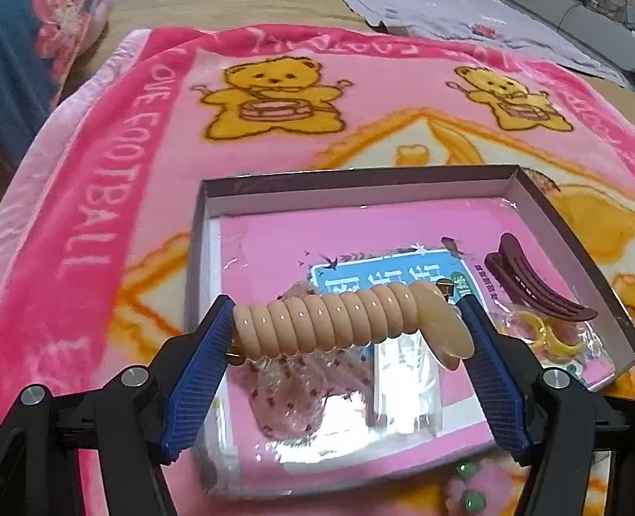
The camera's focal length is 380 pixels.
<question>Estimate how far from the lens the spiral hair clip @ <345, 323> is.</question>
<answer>approx. 4.6 inches</answer>
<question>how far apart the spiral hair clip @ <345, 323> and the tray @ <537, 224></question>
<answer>approx. 11.4 inches</answer>
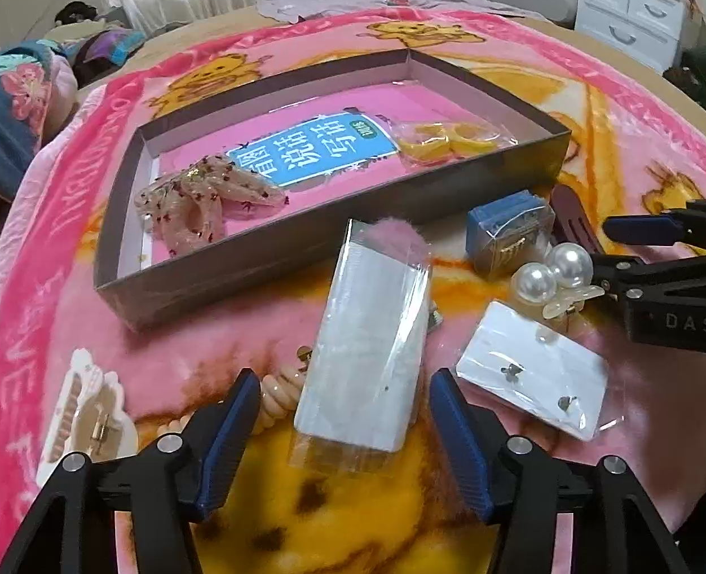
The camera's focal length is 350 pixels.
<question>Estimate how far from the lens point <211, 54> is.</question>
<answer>approx. 20.0 inches</answer>
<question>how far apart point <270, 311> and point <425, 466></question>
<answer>approx. 4.0 inches</answer>
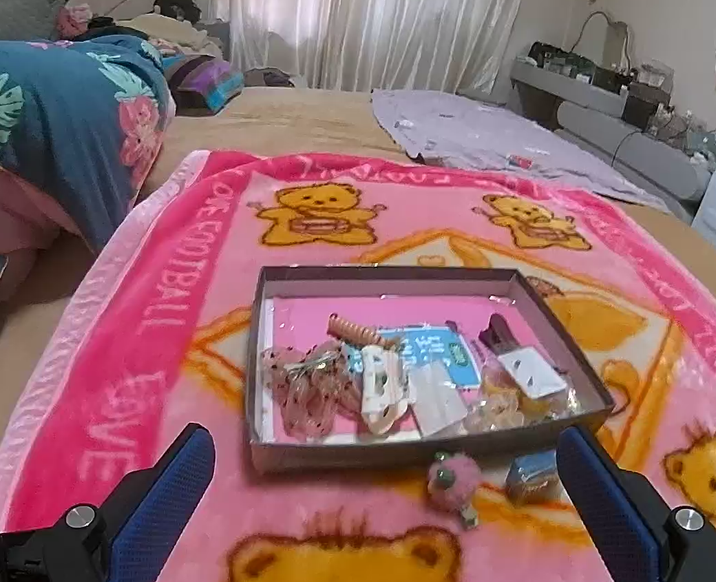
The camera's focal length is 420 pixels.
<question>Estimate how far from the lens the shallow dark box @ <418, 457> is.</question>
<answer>approx. 11.4 inches</answer>
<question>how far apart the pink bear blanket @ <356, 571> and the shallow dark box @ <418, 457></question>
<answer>approx. 3.8 inches</answer>
